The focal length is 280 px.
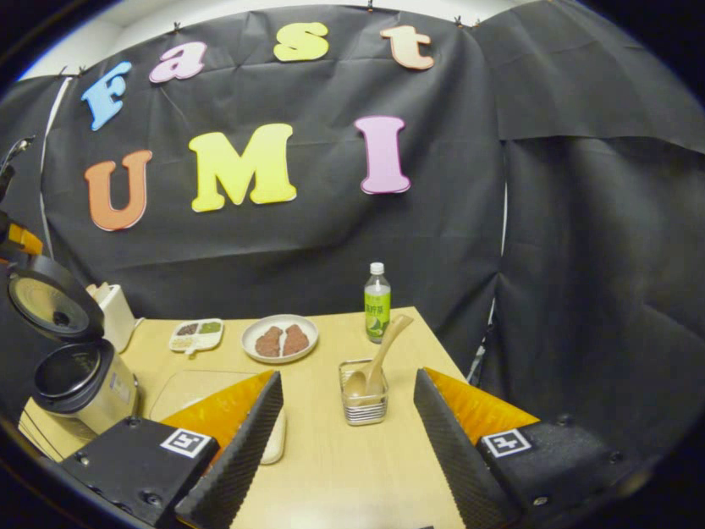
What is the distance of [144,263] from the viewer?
76.9 cm

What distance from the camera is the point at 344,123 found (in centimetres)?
81.4

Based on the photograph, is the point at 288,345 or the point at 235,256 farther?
the point at 235,256

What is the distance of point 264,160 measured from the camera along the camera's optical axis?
805 mm

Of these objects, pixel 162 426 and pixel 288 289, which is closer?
pixel 162 426

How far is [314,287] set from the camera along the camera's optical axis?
934mm

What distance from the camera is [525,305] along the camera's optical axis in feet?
2.768

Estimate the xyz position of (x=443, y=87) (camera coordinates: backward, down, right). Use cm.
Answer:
(-78.7, -77.0, 35.5)

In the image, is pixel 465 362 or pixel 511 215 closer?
pixel 511 215

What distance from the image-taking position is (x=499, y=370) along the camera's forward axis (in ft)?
3.217

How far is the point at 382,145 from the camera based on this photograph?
2.738ft

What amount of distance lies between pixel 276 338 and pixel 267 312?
28.6cm

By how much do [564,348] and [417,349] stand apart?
571mm

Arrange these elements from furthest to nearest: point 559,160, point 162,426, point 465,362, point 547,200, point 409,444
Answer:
point 465,362, point 547,200, point 559,160, point 409,444, point 162,426

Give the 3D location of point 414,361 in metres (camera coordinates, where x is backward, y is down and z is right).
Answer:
(-0.562, 0.246, 0.139)

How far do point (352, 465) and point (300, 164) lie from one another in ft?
2.974

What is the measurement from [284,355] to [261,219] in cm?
50.3

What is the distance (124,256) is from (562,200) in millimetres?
1518

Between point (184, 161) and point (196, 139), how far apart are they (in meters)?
0.096

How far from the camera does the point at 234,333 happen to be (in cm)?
69.6

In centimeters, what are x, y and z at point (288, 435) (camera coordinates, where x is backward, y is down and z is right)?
(-37.0, 33.2, -10.8)

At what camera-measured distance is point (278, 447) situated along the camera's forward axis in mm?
323

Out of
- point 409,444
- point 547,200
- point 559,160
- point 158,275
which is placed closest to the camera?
point 409,444
